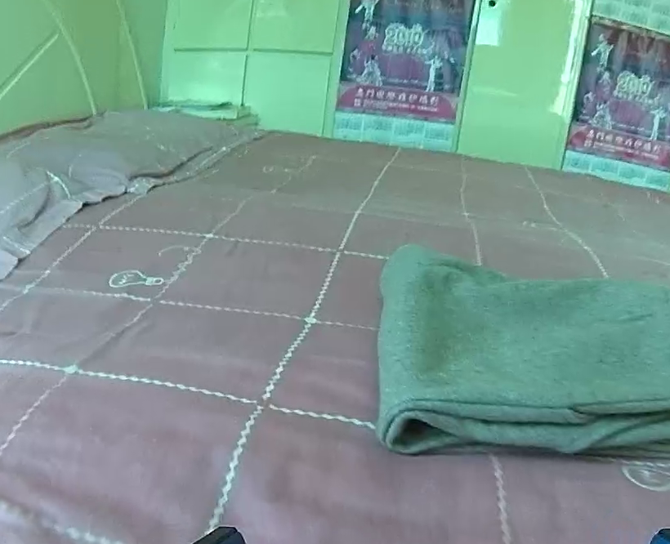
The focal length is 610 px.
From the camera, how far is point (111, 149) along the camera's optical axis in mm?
981

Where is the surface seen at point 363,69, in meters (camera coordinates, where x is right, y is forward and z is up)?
(0.070, 1.914, 0.657)

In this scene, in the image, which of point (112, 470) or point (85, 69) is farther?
point (85, 69)

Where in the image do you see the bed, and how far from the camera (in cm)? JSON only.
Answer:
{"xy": [123, 443], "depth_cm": 34.8}

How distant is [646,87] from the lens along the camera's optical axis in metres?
1.789

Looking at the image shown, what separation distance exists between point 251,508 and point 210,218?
50.9cm

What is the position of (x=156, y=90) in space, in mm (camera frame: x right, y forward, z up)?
(-607, 1950, 621)

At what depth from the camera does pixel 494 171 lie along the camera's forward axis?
128.5 centimetres

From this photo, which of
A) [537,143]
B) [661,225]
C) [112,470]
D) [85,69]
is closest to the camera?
[112,470]

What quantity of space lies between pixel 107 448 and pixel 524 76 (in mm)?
1824

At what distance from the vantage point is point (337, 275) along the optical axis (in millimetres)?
628

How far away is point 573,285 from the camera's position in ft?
1.714

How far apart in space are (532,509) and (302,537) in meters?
0.131

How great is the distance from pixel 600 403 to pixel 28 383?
1.300 ft

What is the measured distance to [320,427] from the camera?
0.379 meters

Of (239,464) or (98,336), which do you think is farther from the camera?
(98,336)

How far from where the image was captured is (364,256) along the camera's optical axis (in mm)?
678

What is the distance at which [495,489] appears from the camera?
328mm
